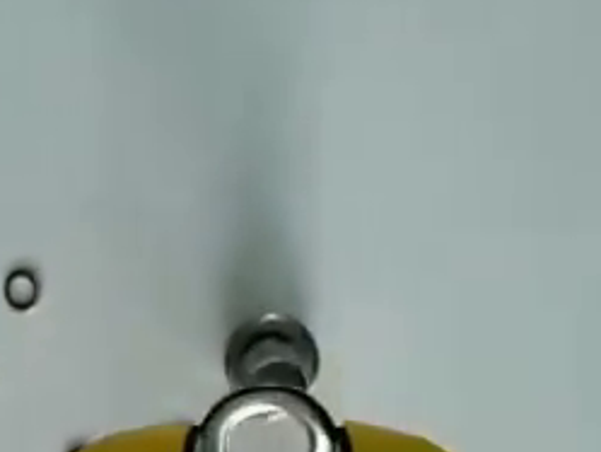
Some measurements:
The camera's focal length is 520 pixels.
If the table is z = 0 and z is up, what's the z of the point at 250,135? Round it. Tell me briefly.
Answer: Measured up from the table, the point at 250,135 is at 0 centimetres.
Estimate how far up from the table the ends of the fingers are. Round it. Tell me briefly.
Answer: The fingertips are 7 centimetres off the table.
